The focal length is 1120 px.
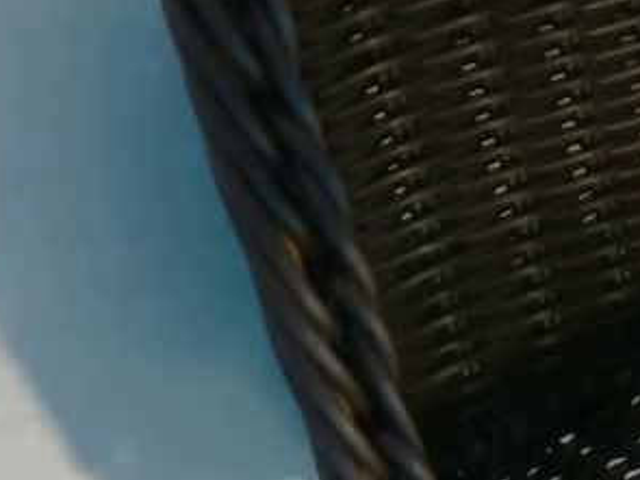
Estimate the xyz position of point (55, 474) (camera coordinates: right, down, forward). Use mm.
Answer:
(-48, 43, 211)

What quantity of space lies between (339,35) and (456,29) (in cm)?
2.5

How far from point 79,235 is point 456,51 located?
80mm

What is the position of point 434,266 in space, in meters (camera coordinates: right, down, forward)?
(0.023, 0.005, 0.228)

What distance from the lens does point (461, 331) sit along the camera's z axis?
23.3cm

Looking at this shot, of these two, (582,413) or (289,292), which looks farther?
(582,413)

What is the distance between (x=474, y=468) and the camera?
0.237 m

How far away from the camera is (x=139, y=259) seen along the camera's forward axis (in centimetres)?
21.1

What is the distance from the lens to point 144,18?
0.670ft

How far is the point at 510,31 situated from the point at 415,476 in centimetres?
10.8

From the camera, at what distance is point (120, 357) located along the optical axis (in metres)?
0.213

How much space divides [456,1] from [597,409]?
9.4 centimetres

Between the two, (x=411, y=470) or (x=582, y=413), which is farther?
(x=582, y=413)

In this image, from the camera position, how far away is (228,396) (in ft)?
0.734

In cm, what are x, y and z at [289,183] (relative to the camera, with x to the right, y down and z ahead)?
(-0.4, -0.7, 14.4)

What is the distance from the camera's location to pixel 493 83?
228 mm

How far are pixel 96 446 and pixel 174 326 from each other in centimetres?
2.6

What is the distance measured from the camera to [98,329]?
0.210m

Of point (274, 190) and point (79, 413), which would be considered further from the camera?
point (79, 413)

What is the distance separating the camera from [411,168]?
223 millimetres
